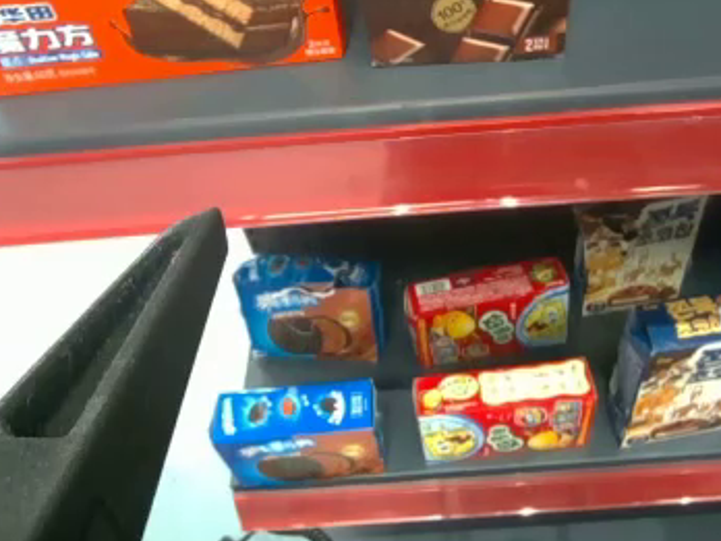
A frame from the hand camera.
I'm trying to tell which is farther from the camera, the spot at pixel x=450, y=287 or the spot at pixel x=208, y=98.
spot at pixel x=450, y=287

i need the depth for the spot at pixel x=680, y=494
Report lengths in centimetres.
57.8

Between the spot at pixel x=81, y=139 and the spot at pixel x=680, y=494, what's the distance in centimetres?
54.7

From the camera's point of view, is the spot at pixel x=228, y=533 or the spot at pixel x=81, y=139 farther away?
spot at pixel x=228, y=533

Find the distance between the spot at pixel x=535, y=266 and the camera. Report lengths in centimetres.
59.1

